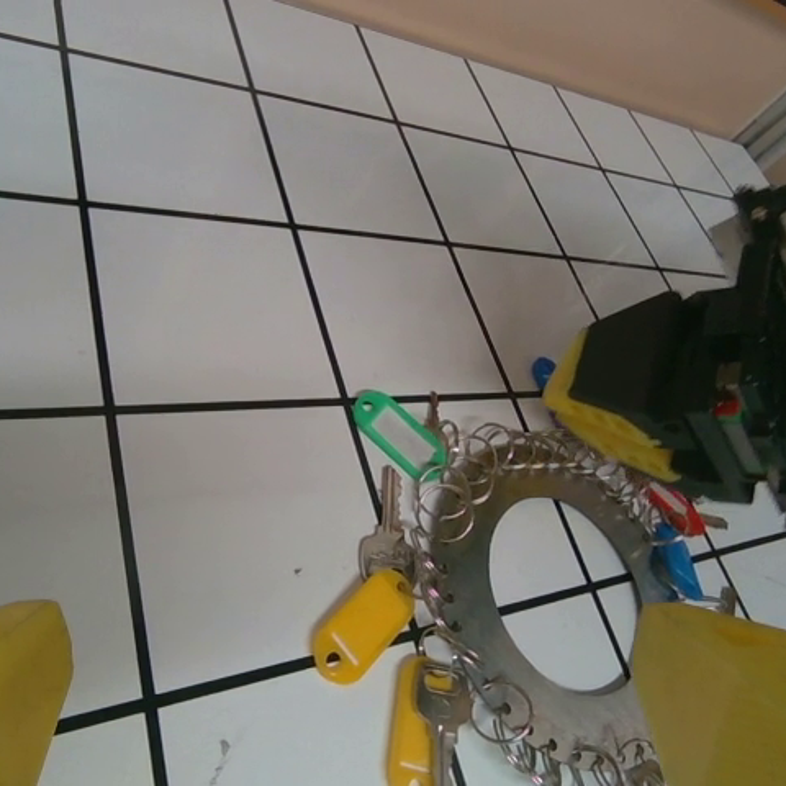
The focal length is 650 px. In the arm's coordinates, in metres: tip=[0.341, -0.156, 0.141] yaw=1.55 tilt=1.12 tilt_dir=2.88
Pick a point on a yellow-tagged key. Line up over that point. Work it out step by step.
Yellow-tagged key: at (369, 621)
Going straight down, the gripper lands at: (153, 737)
Gap right in the image ≈ 0.069 m
Gap up in the image ≈ 0.041 m
Image right, in the arm's axes = (cos(yaw), sin(yaw)) = (cos(1.55), sin(1.55)) = (0.021, 1.000)
Image up, in the arm's axes = (-sin(yaw), cos(yaw)) = (-1.000, 0.021)
Move = gap right · image right + gap up · image up = 0.069 · (0.021, 1.000) + 0.041 · (-1.000, 0.021) = (-0.040, 0.070) m
New position = tip + move = (0.341, -0.156) + (-0.040, 0.070) = (0.301, -0.086) m
Distance to move = √((-0.040)² + 0.070²) = 0.081 m
Lined up already (within 0.02 m)? 0.081 ≥ 0.02, so no
